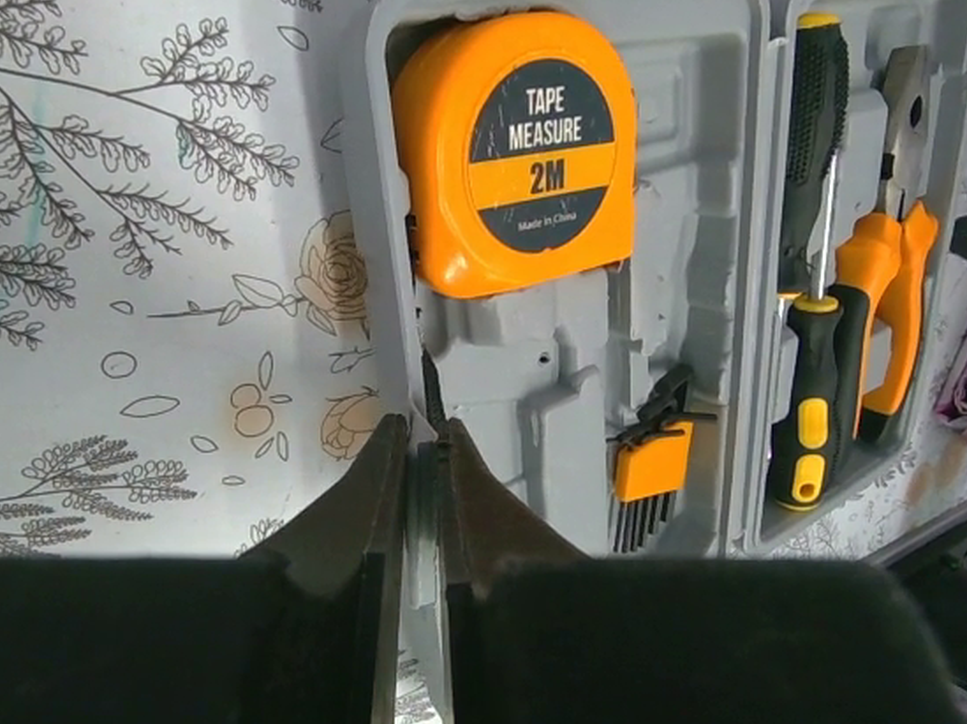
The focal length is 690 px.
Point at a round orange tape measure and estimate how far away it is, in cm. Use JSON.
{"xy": [513, 104], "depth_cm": 13.7}
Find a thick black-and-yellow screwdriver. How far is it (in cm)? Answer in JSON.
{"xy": [807, 439], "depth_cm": 24.8}
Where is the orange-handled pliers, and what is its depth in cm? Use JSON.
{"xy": [881, 263], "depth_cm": 24.1}
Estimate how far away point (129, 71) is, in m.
0.123
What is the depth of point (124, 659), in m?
0.031
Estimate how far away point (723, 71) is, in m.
0.185
